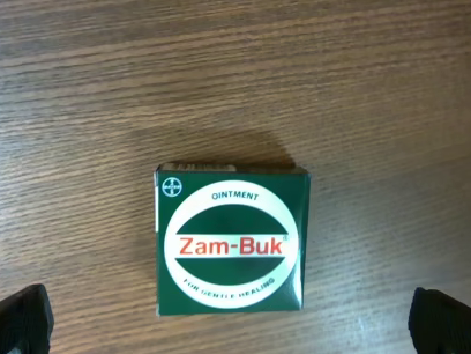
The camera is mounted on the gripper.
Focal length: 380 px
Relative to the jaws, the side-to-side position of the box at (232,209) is 0.3 cm left.
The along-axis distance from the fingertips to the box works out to 6.2 cm.
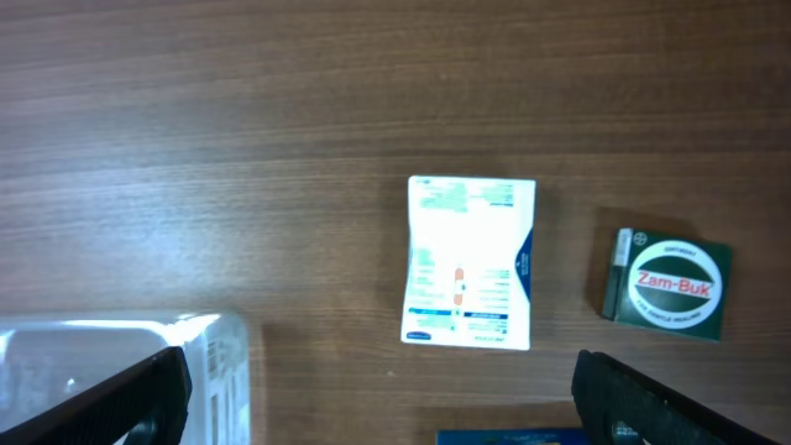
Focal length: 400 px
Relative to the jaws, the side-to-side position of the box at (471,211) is 4.9 cm right.
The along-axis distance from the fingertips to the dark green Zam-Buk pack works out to 14.8 cm.
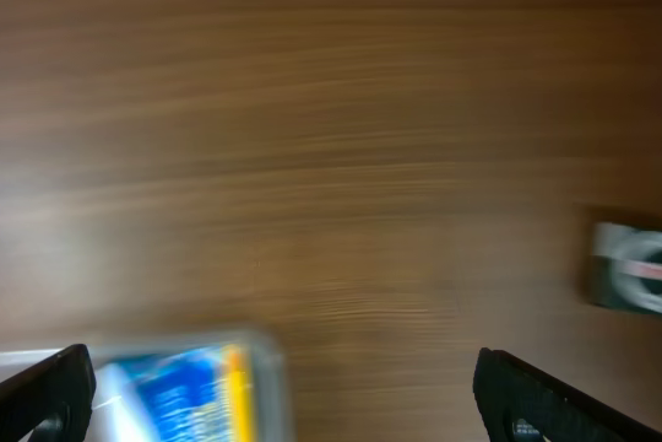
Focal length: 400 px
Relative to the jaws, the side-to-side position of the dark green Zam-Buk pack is 24.8 cm right.
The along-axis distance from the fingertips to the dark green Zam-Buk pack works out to 17.5 cm.
